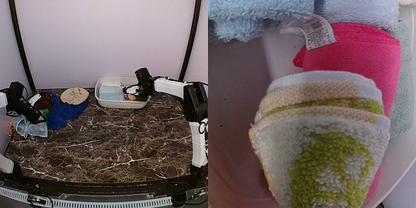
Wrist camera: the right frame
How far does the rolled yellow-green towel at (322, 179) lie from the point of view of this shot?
The distance between the lens and the rolled yellow-green towel at (322, 179) is 0.060 m.
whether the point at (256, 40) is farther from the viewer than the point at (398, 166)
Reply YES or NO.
NO.
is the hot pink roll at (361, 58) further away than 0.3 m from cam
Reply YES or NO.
NO.
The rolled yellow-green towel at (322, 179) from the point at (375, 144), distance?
Between the rolled yellow-green towel at (322, 179) and the point at (375, 144), the distance is 0.022 m.
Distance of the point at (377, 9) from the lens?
The camera sees the point at (377, 9) at a depth of 0.117 m.
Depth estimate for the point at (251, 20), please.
The point at (251, 20) lies at roughly 0.080 m from the camera.
